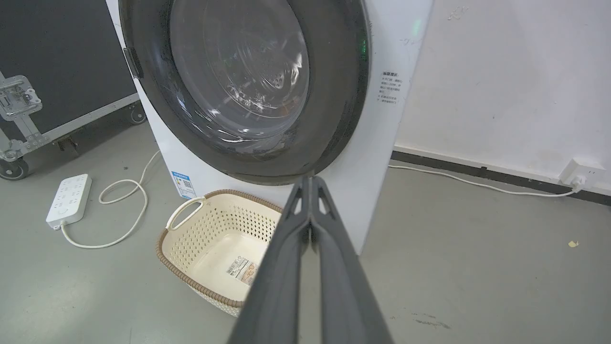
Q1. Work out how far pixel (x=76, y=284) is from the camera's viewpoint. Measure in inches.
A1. 22.5 inches

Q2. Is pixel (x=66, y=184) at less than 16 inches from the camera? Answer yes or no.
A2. no

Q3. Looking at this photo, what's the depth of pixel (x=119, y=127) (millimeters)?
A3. 1254 millimeters

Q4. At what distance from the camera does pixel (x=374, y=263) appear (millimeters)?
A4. 638 millimeters

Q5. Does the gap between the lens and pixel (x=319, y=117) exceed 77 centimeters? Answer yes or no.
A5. no

